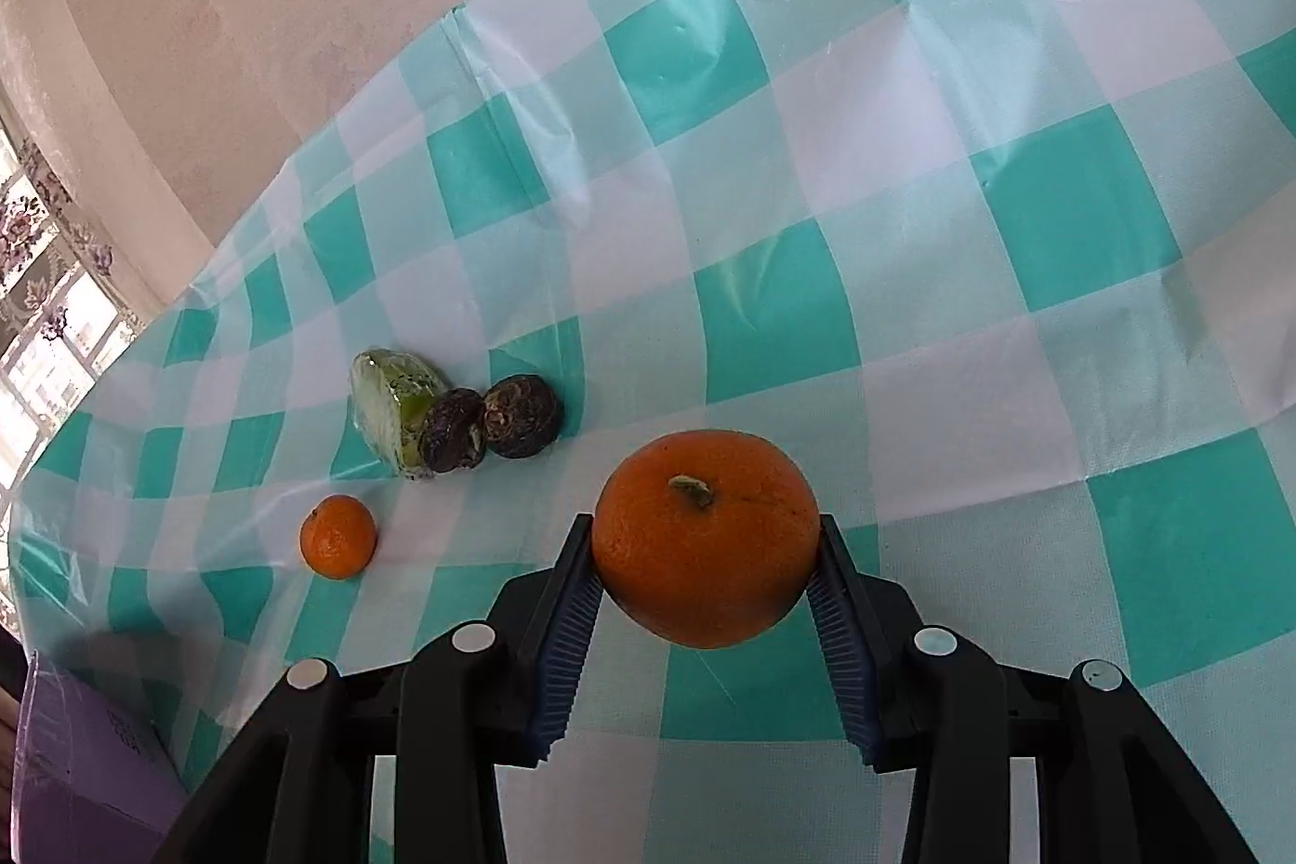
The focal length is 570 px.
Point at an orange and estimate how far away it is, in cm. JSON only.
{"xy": [707, 522], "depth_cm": 9.6}
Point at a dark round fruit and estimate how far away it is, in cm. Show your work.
Location: (522, 408)
Endpoints: (522, 374), (522, 457)
Size in pixels = 457 - 374 = 83 px
Actual size ≈ 3.4 cm
Distance from the camera = focal length * actual size / size in pixels = 570 * 3.4 / 83 = 23.3 cm
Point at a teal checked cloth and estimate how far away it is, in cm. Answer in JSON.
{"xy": [1002, 166], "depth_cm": 15.6}
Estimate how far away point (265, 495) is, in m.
0.259
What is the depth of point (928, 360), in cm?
16.6
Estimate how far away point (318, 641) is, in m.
0.209
